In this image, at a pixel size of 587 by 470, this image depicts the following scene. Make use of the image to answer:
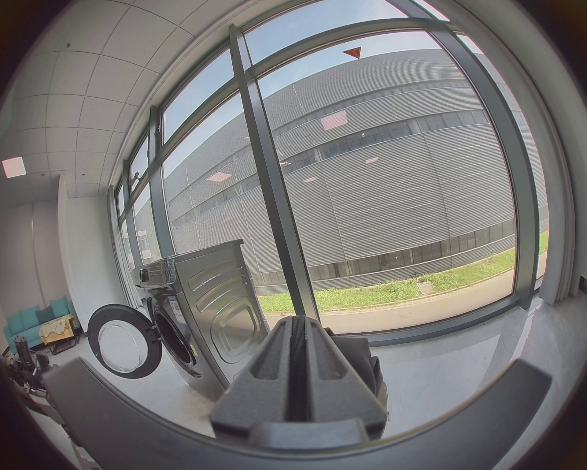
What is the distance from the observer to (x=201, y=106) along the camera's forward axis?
1.047 meters

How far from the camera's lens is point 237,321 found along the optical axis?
2.047 ft

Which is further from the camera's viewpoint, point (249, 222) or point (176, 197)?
point (176, 197)

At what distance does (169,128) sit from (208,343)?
88.06 inches

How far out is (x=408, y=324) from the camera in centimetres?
77.3

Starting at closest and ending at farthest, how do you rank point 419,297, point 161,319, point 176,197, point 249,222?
point 161,319, point 419,297, point 249,222, point 176,197

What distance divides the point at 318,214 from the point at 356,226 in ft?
0.696

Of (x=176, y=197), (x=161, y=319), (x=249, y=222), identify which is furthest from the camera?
(x=176, y=197)

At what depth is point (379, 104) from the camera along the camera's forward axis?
0.633 metres

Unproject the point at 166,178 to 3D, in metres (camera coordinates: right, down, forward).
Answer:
(-1.491, -0.650, 1.481)

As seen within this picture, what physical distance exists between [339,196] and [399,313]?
77.5cm

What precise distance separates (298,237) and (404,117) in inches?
34.94

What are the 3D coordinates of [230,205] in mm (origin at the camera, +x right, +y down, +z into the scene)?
(-473, -211, 1104)

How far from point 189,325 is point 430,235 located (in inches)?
43.71

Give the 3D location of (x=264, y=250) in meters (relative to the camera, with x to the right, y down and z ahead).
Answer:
(-0.198, 0.104, 1.018)

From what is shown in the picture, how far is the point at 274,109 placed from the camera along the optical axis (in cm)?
86.1

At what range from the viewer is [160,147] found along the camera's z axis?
1414mm

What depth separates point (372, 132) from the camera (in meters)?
0.679

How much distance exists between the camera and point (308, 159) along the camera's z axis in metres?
0.827

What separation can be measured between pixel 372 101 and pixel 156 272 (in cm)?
127.0

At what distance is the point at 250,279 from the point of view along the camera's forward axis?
774 mm

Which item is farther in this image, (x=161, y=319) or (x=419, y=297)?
(x=419, y=297)

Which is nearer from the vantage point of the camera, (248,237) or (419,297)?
(419,297)
